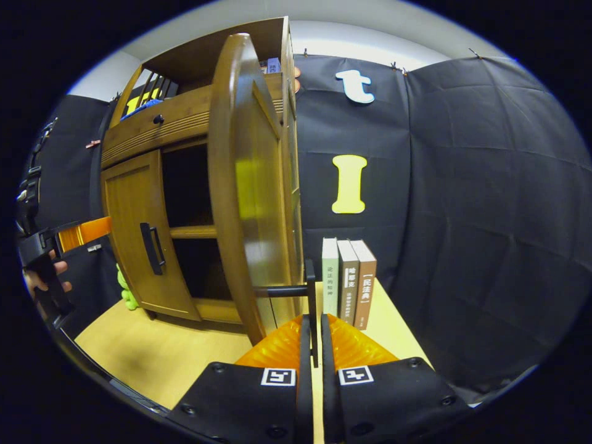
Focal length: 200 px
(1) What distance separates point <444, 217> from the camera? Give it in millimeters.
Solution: Roughly 727 mm.
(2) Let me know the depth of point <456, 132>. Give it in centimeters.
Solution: I'd estimate 57.2 cm.
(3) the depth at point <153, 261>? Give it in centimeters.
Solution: Its depth is about 37.4 cm.
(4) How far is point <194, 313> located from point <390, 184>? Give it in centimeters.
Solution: Approximately 105.1 cm.
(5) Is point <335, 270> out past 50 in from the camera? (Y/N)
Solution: N
